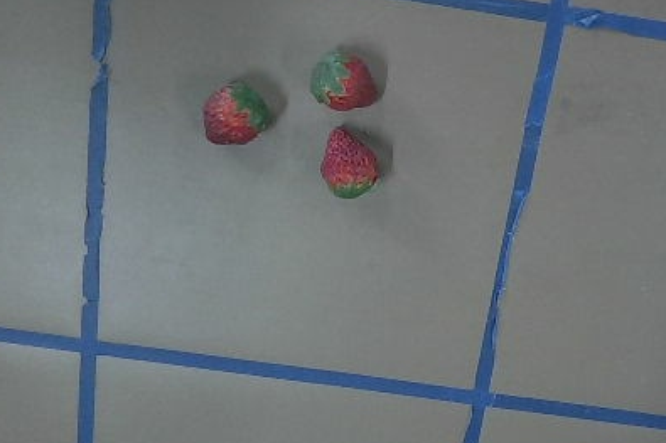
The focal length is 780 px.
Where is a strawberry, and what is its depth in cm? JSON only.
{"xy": [349, 165], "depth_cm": 42.2}
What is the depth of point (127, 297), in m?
0.469
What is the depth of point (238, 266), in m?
0.466
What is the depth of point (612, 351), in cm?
48.5
